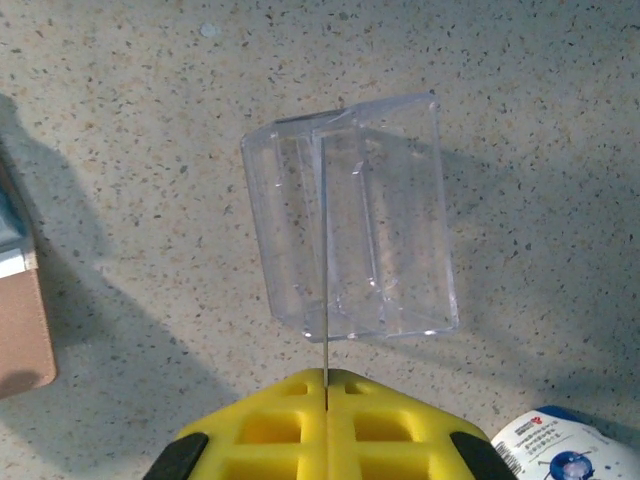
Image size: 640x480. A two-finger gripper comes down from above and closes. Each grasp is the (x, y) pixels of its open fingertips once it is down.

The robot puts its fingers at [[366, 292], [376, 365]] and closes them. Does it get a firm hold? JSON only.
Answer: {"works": true}

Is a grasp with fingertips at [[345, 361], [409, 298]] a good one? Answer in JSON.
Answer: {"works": false, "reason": "slips"}

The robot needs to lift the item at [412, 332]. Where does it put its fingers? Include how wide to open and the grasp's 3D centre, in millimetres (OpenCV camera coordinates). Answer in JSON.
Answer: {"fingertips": [[374, 372], [380, 286]], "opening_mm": 53, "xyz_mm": [33, 51, 231]}

